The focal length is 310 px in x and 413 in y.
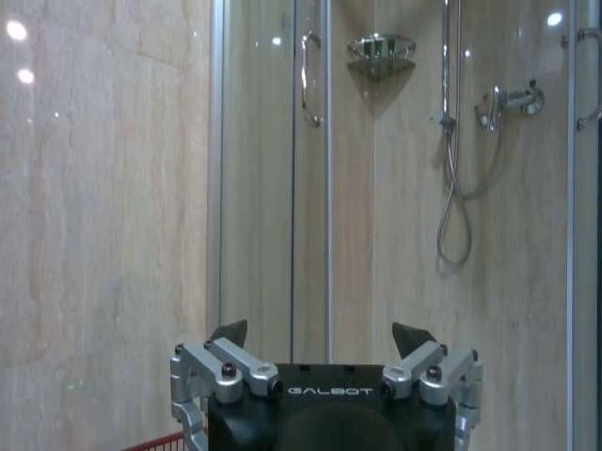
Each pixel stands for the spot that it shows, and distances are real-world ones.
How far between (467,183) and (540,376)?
21.19 inches

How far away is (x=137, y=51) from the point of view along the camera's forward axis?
82.6 cm

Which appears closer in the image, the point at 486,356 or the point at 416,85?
the point at 486,356

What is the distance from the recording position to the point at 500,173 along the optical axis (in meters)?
1.090

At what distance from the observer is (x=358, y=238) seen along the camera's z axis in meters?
1.405

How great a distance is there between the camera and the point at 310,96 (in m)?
0.648

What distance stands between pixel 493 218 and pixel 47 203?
1.331 meters

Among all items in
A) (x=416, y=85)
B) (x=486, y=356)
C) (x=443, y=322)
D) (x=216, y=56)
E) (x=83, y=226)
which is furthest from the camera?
(x=416, y=85)

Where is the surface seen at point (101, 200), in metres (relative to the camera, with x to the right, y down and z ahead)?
(-0.511, -0.055, 0.771)

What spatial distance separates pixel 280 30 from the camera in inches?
30.94

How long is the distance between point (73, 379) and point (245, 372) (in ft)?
2.689

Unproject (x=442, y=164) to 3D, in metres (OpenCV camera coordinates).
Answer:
(0.559, -0.197, 1.240)

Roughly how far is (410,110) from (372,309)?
27.52 inches

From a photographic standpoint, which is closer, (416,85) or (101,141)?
(101,141)

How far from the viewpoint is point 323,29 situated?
0.663 metres

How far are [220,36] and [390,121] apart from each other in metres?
0.812

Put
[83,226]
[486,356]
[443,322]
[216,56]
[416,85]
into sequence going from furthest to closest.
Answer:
1. [416,85]
2. [443,322]
3. [486,356]
4. [216,56]
5. [83,226]

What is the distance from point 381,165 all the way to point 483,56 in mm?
504

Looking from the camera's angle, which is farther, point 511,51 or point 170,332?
point 511,51

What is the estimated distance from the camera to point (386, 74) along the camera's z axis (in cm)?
142.5

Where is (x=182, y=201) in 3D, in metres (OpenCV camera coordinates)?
(-0.357, -0.062, 0.896)

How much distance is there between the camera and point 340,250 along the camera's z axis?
1.325 m

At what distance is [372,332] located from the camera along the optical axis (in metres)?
1.437
